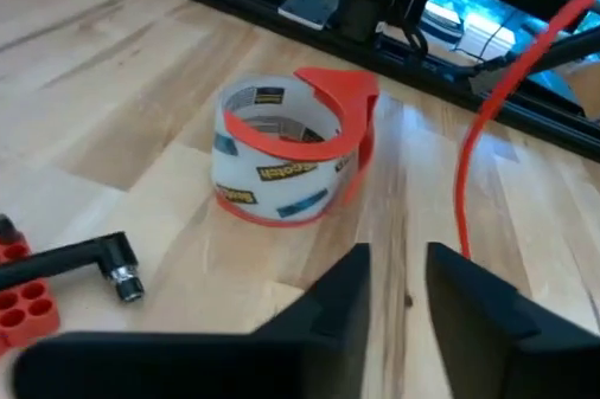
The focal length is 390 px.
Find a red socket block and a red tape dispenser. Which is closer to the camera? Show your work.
Red socket block: pixel (13, 315), depth ≈ 13.9 cm
Red tape dispenser: pixel (293, 147), depth ≈ 19.5 cm
Comparison: 13.9 < 19.5
Closer to the camera: red socket block
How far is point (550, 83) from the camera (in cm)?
53.5
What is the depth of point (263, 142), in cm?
19.0
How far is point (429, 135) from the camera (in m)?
0.37
